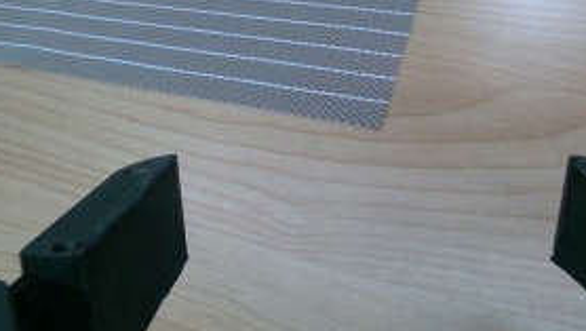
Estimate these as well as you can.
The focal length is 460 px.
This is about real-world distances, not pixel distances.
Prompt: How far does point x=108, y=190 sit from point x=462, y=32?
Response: about 15.9 centimeters

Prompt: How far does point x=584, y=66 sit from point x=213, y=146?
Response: about 14.8 centimeters

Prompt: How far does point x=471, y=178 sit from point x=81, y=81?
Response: about 17.8 centimeters

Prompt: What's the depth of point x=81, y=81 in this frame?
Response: about 22.0 centimeters

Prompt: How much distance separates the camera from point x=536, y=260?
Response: about 13.6 centimeters

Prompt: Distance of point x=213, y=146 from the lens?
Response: about 18.4 centimeters

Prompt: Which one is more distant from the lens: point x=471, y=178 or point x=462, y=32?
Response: point x=462, y=32

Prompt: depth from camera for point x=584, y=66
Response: about 16.6 centimeters

